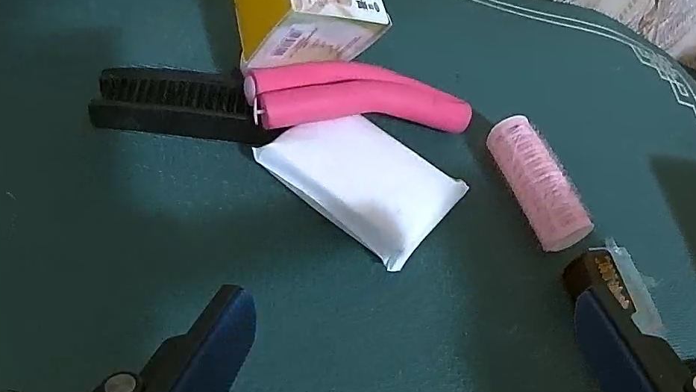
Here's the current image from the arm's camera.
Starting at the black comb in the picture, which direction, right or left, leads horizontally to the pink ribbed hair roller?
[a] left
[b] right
b
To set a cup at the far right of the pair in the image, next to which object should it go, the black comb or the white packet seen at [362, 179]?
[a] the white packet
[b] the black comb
a
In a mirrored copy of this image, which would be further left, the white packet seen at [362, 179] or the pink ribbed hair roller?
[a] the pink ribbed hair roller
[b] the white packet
a
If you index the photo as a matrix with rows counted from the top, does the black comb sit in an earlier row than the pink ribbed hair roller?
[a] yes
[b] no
a
